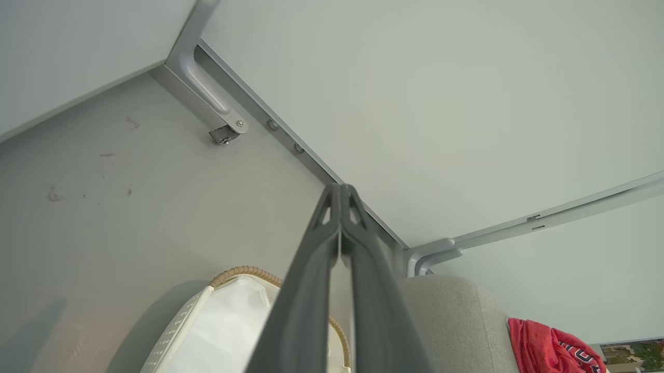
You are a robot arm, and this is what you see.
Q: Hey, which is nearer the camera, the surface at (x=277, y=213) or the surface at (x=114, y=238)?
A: The surface at (x=114, y=238)
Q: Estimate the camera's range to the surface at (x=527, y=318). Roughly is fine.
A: 110 cm
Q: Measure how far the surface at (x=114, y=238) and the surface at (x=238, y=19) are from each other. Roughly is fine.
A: 50 cm
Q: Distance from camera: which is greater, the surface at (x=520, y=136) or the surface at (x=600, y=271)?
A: The surface at (x=600, y=271)
